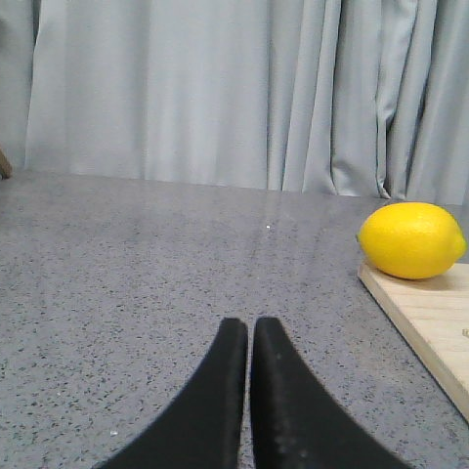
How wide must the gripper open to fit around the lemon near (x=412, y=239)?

0.086 meters

